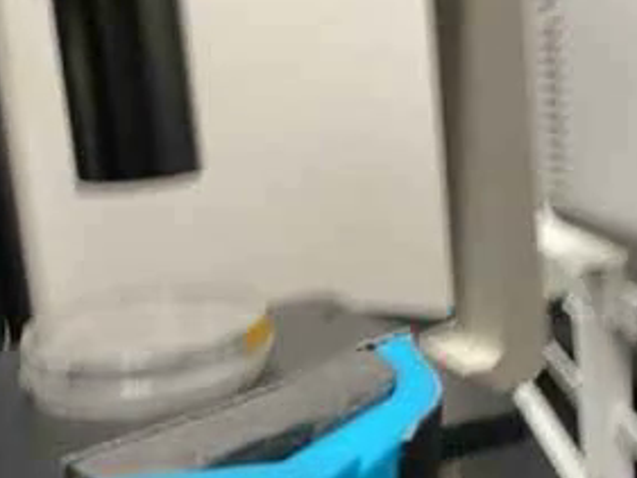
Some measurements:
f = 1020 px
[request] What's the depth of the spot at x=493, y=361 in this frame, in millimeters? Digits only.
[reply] 400
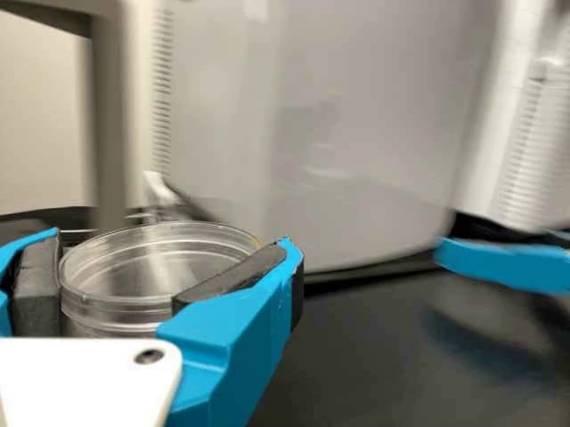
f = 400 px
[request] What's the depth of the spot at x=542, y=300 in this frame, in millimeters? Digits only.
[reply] 370
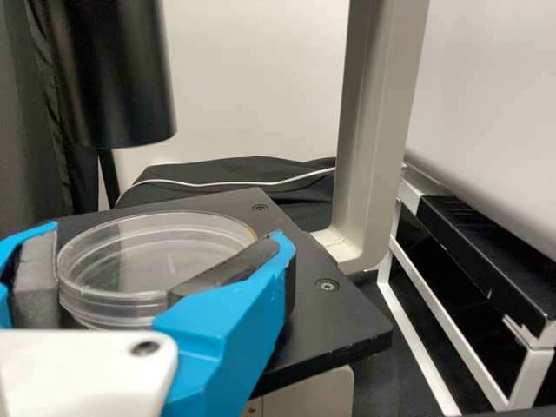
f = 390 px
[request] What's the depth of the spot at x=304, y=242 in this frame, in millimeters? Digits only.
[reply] 238
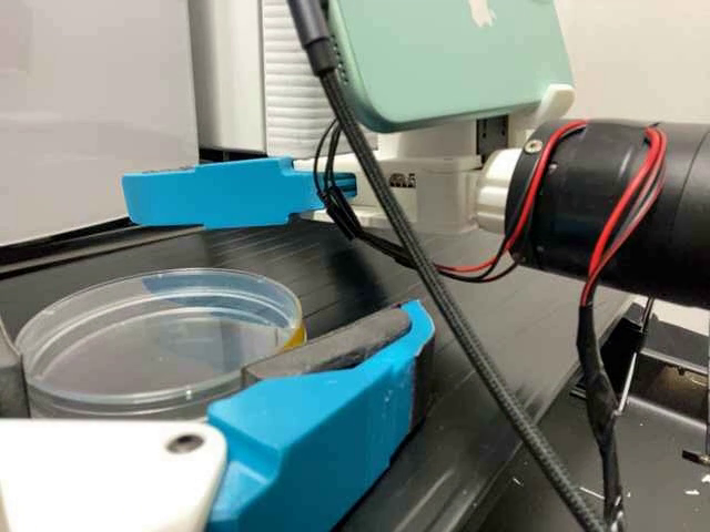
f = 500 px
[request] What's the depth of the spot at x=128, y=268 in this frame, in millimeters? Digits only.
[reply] 257
